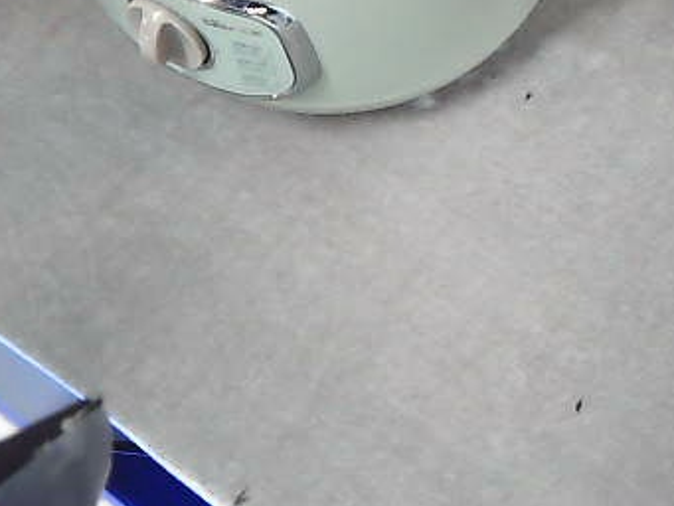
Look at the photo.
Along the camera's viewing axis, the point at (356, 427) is 0.423 m out.
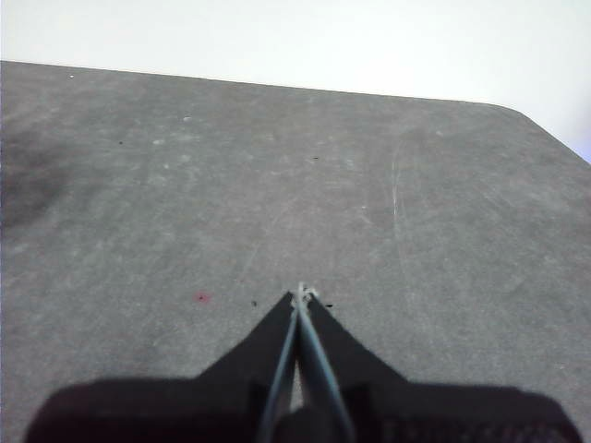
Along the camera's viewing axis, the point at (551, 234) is 0.406 m out.
